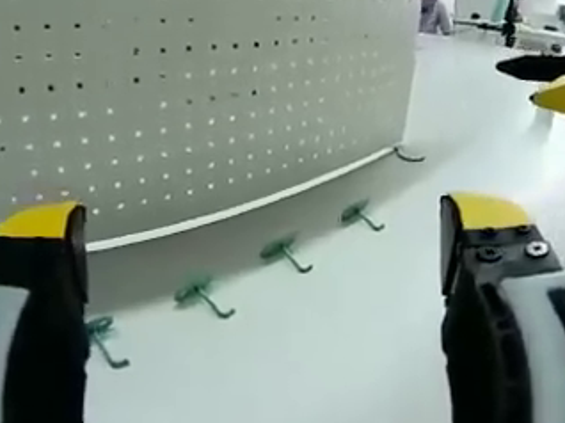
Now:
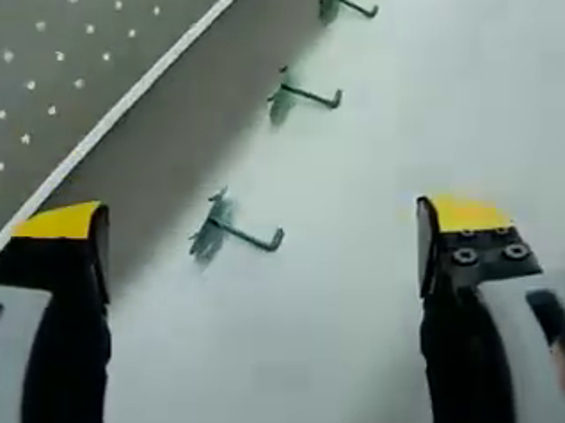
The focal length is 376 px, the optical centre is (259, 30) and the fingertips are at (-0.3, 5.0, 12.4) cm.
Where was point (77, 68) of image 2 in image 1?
[98, 202]
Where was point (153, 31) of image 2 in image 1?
[160, 208]
